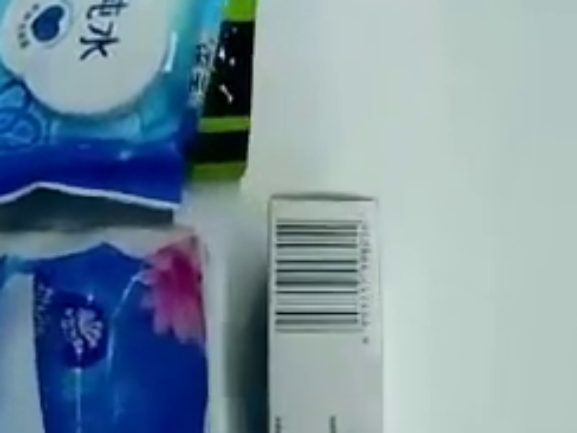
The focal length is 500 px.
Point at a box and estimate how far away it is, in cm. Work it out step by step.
Pixel: (327, 285)
Edge pixels: (270, 415), (381, 415)
Size in the image = 381 - 270 = 111 px
Physical size ≈ 2.7 cm
Depth = focal length · physical size / size in the image = 500 · 2.7 / 111 = 12.2 cm
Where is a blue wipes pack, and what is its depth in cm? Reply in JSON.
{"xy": [95, 10], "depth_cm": 14.8}
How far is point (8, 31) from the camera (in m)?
0.145
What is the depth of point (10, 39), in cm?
14.5
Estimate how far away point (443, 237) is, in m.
0.191
